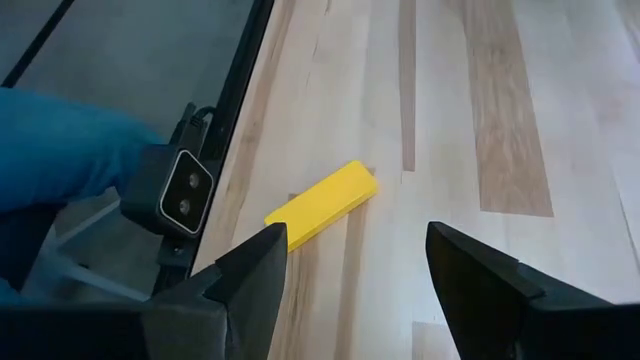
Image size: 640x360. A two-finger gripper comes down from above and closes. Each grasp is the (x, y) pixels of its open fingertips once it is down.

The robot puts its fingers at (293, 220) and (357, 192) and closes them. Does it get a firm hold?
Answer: No

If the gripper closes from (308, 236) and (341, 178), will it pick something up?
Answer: No

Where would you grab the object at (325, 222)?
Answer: [[306, 181], [346, 233]]

